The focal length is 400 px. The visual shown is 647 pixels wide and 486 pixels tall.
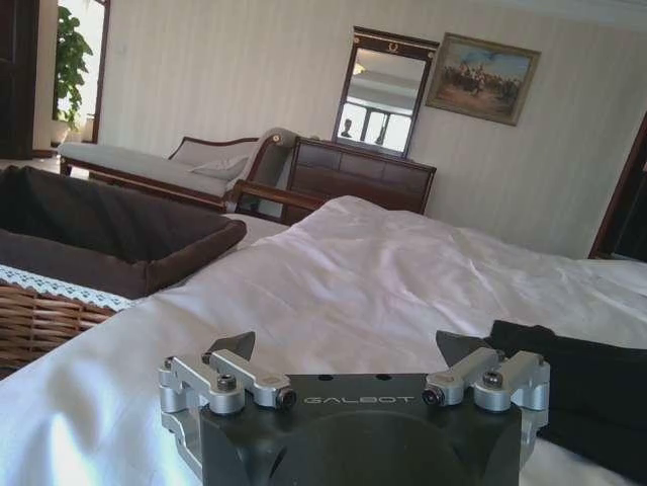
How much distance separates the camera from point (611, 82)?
3.191 meters

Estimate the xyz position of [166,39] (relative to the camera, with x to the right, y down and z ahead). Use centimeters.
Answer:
(-146.8, -193.6, 365.6)

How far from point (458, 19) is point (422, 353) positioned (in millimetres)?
3602

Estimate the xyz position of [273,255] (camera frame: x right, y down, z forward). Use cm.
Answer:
(-7.5, 0.9, 57.8)

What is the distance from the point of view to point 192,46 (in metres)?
3.635

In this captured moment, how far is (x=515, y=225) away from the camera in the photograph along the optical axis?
3515mm

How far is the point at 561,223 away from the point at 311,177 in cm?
220.2

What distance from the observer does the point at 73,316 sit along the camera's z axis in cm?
39.6

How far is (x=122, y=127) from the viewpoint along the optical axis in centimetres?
387.5

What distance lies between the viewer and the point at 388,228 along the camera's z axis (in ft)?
4.116

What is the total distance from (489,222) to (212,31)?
3.025 metres

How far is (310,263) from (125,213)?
331 millimetres

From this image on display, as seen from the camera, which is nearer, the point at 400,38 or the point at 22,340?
the point at 22,340

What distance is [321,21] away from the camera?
3434 millimetres

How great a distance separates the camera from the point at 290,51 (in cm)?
352.0

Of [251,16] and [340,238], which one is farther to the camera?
[251,16]

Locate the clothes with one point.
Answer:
(592, 390)

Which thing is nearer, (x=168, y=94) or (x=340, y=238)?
(x=340, y=238)
